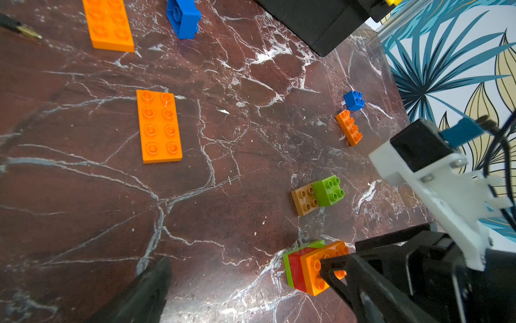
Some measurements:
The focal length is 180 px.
What direction, left or right, puts the gripper in line with the lime green brick near (326, 187)? Use a full sentence.
To bring the tool in line with the lime green brick near (326, 187), nudge it right.
What direction, left or right, puts the gripper in line with the small blue brick near (183, 15)? Use a full sentence.
To bring the tool in line with the small blue brick near (183, 15), nudge it left.
How much more forward travel do the fingers need to be level with the lime green brick near (326, 187) in metres? Use a full sentence.
Counting only the direction the gripper points, the lime green brick near (326, 187) is ahead of the jaw tips by 0.133 m.
Using the camera on the wrist, should the hand be nudged up or down to point right at the small blue brick near (183, 15)? Use a full sentence.
As shown by the wrist cam, the gripper reaches the small blue brick near (183, 15) in aim by moving up.
What depth would a depth sensor at the camera report for the small blue brick near (183, 15) in metres? Use a full sentence.
The small blue brick near (183, 15) appears at a camera distance of 0.191 m.
